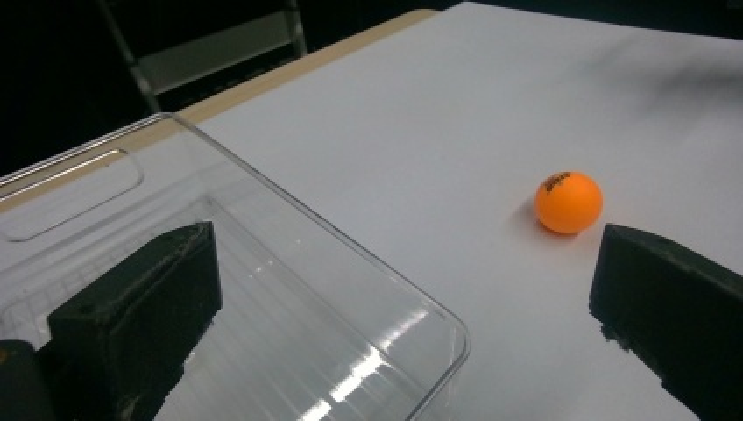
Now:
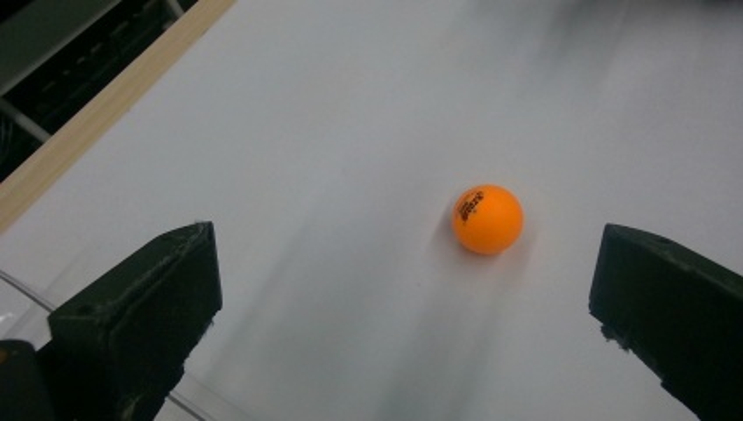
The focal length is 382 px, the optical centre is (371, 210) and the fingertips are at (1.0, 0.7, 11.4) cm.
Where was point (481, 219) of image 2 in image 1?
[563, 195]
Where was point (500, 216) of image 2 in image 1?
[580, 196]
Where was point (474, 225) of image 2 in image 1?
[555, 198]
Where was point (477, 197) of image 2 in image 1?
[564, 175]
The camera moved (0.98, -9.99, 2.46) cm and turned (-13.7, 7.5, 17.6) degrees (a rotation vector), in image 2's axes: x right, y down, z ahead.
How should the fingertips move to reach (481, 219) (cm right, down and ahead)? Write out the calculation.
In image 1: (563, 195)
Lens distortion: small
Corrected for the turn = (563, 195) rotated by (13.7, -7.5, -17.6) degrees = (486, 54)
Parallax in y = 54 - 219 = -165 px
Pixels from centre = 54 - 210 = -156 px
Depth = (focal length · move down - pixels from centre · move ahead) / parallax = (382 · (-9.99) - (-156) · 2.46) / (-165) = (-3816.18 - (-383.76)) / (-165) = -3432.42 / (-165) = 20.8 cm
Right of the camera = (x - centre x) · depth / focal length = (481 - 371) · 20.8 / 382 = 6.0 cm
Down from the camera = (y - centre y) · depth / focal length = (219 - 210) · 20.8 / 382 = 0.5 cm
From the fingertips = (right, down, depth) - fingertips = (6.0, 0.5, 20.8) - (1.0, 0.7, 11.4) = (5.0, -0.2, 9.4) cm
Between the fingers? no
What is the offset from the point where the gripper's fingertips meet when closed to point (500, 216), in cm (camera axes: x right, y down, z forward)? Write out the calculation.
In image 1: (580, 196)
Lens distortion: small
Corrected for the turn = (580, 196) rotated by (13.7, -7.5, -17.6) degrees = (502, 51)
Parallax in y = 51 - 216 = -165 px
Pixels from centre = 51 - 210 = -159 px
Depth = (focal length · move down - pixels from centre · move ahead) / parallax = (382 · (-9.99) - (-159) · 2.46) / (-165) = (-3816.18 - (-391.14)) / (-165) = -3425.04 / (-165) = 20.8 cm
Right of the camera = (x - centre x) · depth / focal length = (500 - 371) · 20.8 / 382 = 7.0 cm
Down from the camera = (y - centre y) · depth / focal length = (216 - 210) · 20.8 / 382 = 0.3 cm
From the fingertips = (right, down, depth) - fingertips = (7.0, 0.3, 20.8) - (1.0, 0.7, 11.4) = (6.0, -0.4, 9.4) cm
Between the fingers? no
